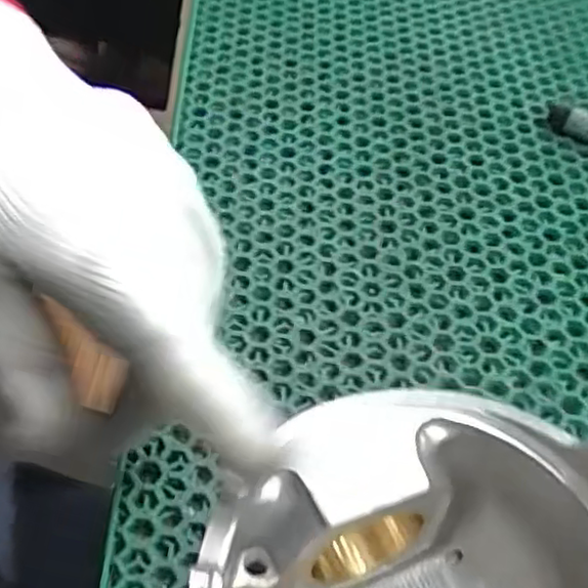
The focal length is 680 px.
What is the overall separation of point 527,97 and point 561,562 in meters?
0.303

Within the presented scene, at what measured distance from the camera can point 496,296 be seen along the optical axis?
12.94 inches

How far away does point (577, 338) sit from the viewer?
0.318 m

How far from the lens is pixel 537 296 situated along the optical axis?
0.332 m

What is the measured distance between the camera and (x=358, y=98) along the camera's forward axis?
16.11 inches

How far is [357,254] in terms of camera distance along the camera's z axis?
13.37 inches

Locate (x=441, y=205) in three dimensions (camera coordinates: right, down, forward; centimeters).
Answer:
(7.4, -4.4, 36.4)

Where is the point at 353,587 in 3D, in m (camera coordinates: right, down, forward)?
(0.018, 0.093, 0.208)

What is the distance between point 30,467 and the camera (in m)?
0.487

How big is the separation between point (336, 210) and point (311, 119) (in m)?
0.068

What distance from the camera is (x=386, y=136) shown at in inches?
15.38

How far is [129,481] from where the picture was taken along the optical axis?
25.7 cm

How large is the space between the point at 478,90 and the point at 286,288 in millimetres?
190

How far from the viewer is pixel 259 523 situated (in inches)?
6.98

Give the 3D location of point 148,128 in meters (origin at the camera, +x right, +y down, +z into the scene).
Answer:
(-0.047, -0.051, 0.218)
